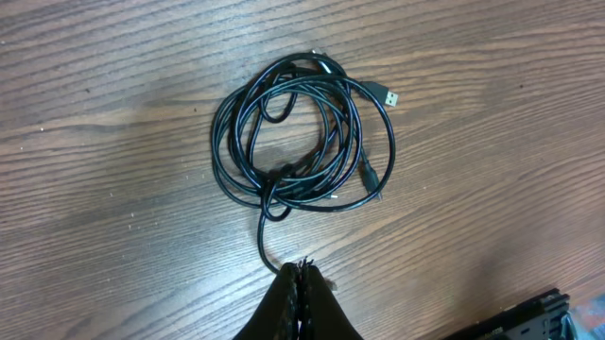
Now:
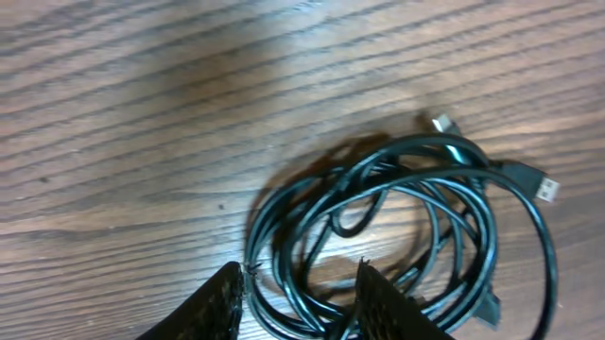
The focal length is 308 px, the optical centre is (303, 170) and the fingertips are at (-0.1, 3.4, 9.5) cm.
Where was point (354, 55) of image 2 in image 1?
[266, 18]
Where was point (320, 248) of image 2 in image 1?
[258, 132]
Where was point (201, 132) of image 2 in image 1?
[182, 61]
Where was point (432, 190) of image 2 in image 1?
[318, 93]
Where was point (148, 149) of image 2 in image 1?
[150, 72]
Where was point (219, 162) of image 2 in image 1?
[193, 81]
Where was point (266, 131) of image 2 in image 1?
[219, 62]
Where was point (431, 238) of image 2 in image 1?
[325, 128]
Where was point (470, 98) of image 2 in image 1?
[336, 43]
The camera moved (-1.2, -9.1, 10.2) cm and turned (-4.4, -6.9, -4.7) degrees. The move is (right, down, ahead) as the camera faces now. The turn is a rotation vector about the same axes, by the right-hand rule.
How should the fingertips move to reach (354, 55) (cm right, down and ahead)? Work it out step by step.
In image 1: (266, 18)
Lens distortion: small
Corrected for the turn = (266, 18) rotated by (4.4, 6.9, 4.7) degrees = (316, -13)
Shift in y = -13 - 55 = -68 px
Pixels from centre = -13 - 170 = -183 px
Depth = (focal length * move down - pixels from centre * move ahead) / shift = (308 * (-9.1) - (-183) * 10.2) / (-68) = (-2802.8 - (-1866.6)) / (-68) = -936.2 / (-68) = 13.8 cm
Right of the camera = (x - centre x) * depth / focal length = (354 - 303) * 13.8 / 308 = 2.3 cm
Down from the camera = (y - centre y) * depth / focal length = (55 - 170) * 13.8 / 308 = -5.2 cm
From the fingertips = (right, down, depth) - fingertips = (2.3, -5.2, 13.8) - (-0.1, 3.4, 9.5) = (2.4, -8.6, 4.3) cm
Between the fingers? no
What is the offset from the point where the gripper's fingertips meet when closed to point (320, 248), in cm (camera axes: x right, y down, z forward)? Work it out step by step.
In image 1: (258, 132)
Lens distortion: small
Corrected for the turn = (258, 132) rotated by (4.4, 6.9, 4.7) degrees = (299, 106)
Shift in y = 106 - 248 = -142 px
Pixels from centre = 106 - 170 = -64 px
Depth = (focal length * move down - pixels from centre * move ahead) / shift = (308 * (-9.1) - (-64) * 10.2) / (-142) = (-2802.8 - (-652.8)) / (-142) = -2150 / (-142) = 15.1 cm
Right of the camera = (x - centre x) * depth / focal length = (320 - 303) * 15.1 / 308 = 0.8 cm
Down from the camera = (y - centre y) * depth / focal length = (248 - 170) * 15.1 / 308 = 3.8 cm
From the fingertips = (right, down, depth) - fingertips = (0.8, 3.8, 15.1) - (-0.1, 3.4, 9.5) = (0.9, 0.4, 5.6) cm
Between the fingers? no
